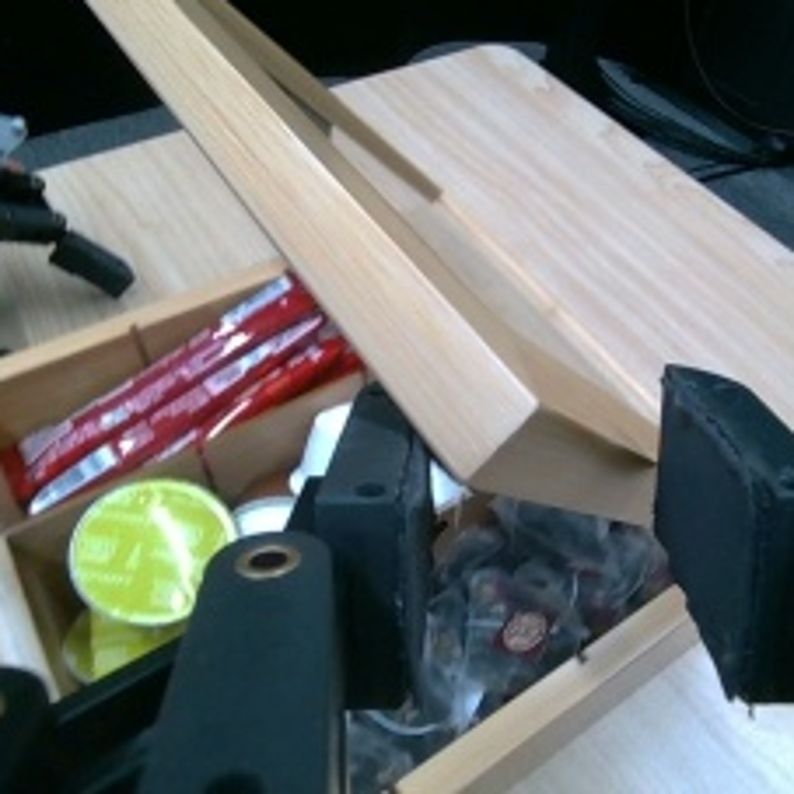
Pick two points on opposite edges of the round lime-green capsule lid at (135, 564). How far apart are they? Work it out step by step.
Actual size ≈ 4.9 cm
Edges: (107, 613), (184, 483)
Size in the image = √((184 - 107)² + (613 - 483)²) = 151 px
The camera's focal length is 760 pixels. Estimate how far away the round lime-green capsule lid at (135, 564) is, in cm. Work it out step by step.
Distance from the camera = focal length · actual size / size in the image = 760 · 4.9 / 151 = 24.7 cm
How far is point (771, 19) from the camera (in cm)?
146.3
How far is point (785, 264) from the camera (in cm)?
48.7
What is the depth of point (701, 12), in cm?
150.3
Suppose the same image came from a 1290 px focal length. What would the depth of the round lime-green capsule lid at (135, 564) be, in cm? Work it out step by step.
Distance from the camera = focal length · actual size / size in the image = 1290 · 4.9 / 151 = 41.9 cm
